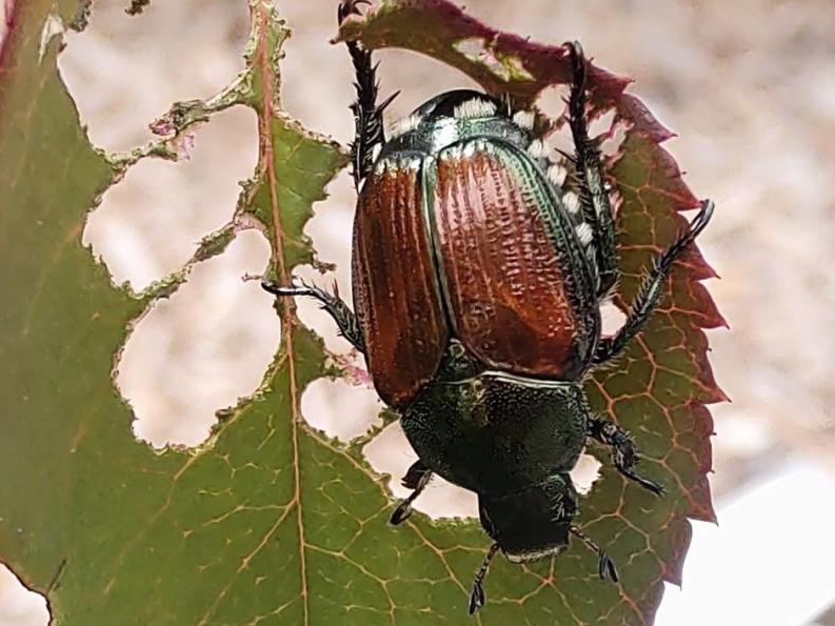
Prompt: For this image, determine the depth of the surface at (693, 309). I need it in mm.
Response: Close to 39 millimetres.

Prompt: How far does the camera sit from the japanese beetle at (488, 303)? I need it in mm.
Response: The camera is 41 millimetres from the japanese beetle at (488, 303).

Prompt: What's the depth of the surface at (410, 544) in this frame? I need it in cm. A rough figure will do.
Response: Its depth is about 4 centimetres.

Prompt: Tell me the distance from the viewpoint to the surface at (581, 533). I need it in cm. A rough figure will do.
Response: Somewhere near 4 centimetres.

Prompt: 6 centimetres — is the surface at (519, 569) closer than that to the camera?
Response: Yes

